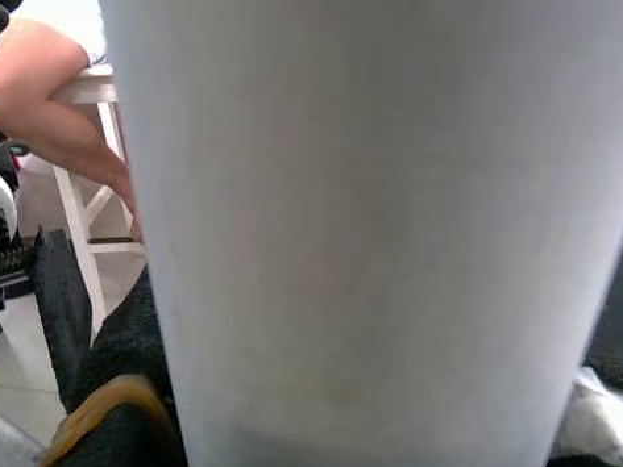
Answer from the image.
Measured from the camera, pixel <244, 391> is 2.4 inches away.
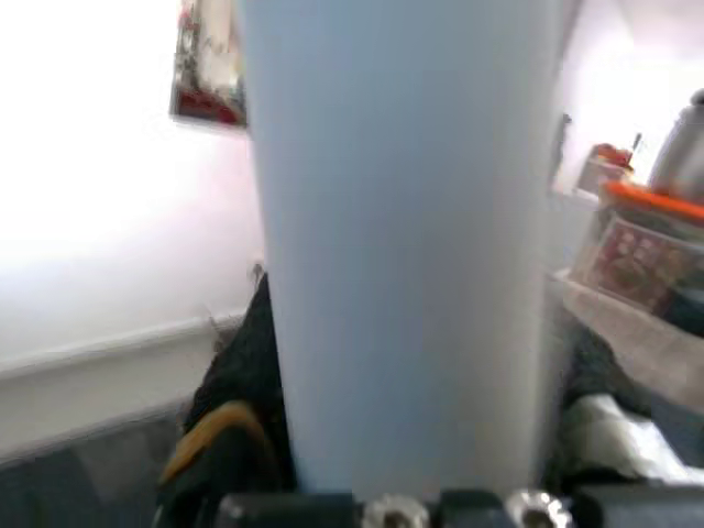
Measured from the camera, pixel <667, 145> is 39.7 inches away.
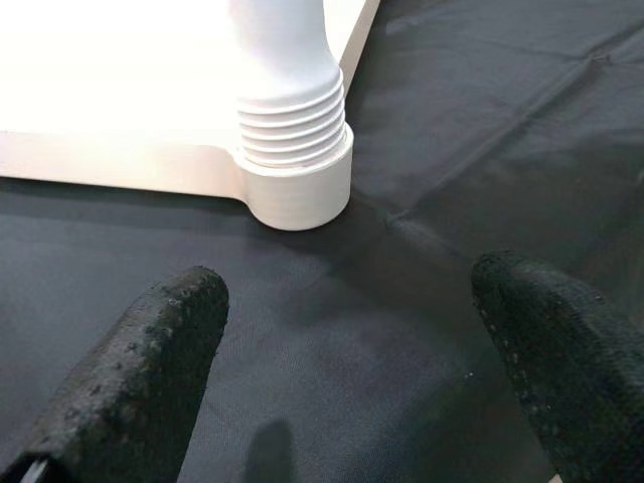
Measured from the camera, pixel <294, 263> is 7.1 inches away.
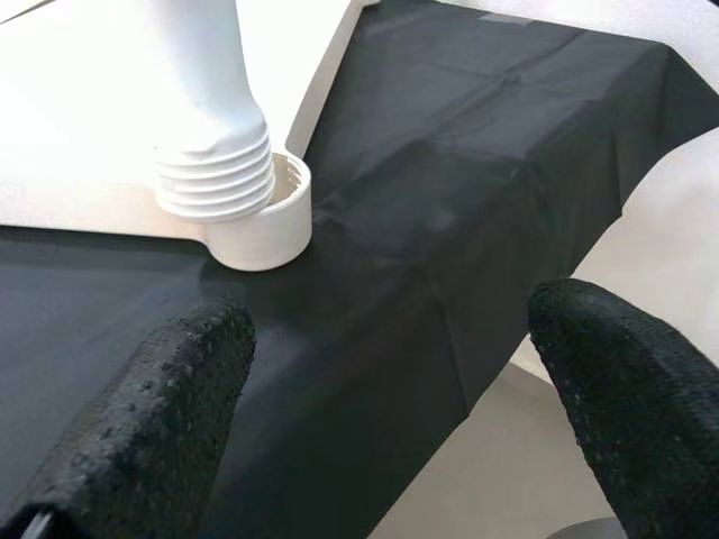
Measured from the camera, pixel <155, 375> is 2.6 inches away.
